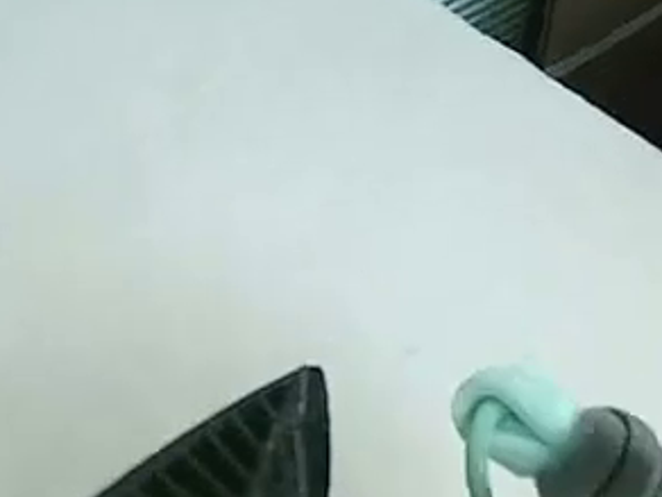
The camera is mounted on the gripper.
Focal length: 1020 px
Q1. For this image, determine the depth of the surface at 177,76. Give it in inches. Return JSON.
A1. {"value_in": 21.2}

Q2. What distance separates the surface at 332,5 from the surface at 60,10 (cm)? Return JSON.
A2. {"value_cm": 14.9}

